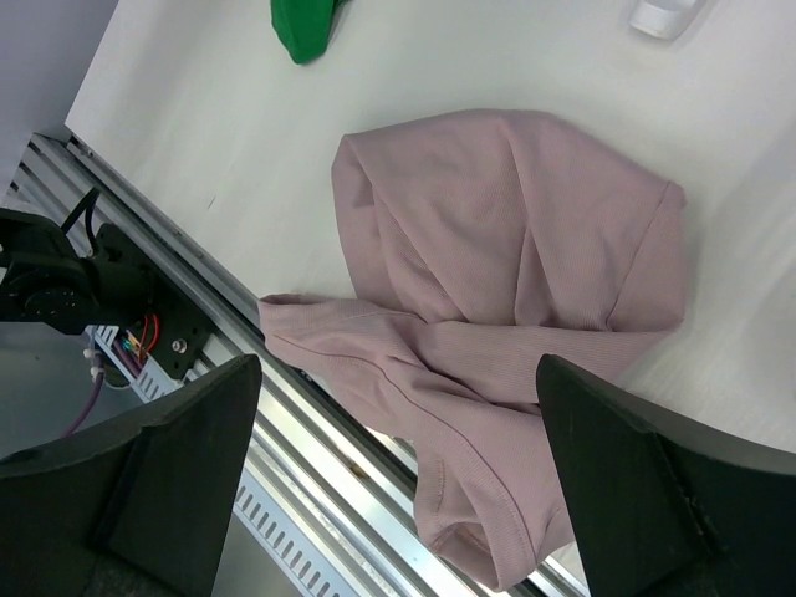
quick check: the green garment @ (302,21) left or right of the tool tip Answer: It's left for the green garment @ (302,21).
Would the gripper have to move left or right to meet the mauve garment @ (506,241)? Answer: Right!
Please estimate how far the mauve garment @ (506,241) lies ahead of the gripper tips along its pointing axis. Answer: About 159 millimetres, forward only.
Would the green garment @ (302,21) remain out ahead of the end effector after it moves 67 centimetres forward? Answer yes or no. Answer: No.
